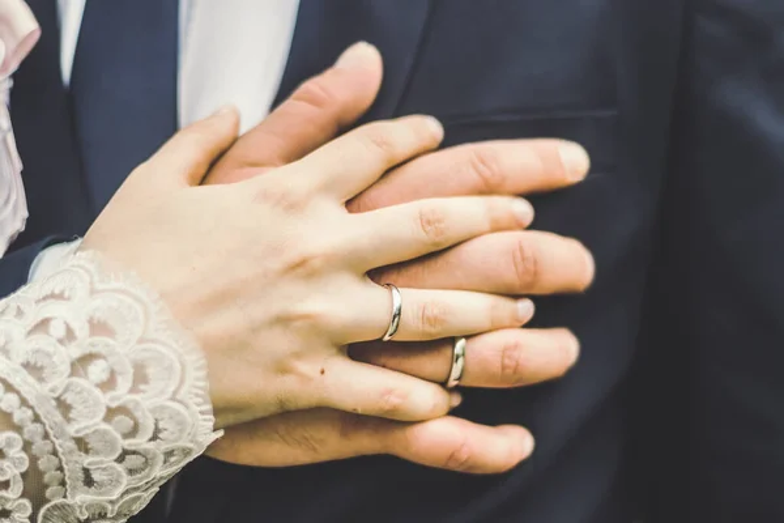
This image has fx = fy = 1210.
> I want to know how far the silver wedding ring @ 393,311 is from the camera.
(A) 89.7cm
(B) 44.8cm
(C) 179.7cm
(B) 44.8cm
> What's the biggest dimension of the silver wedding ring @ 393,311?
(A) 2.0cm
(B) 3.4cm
(A) 2.0cm
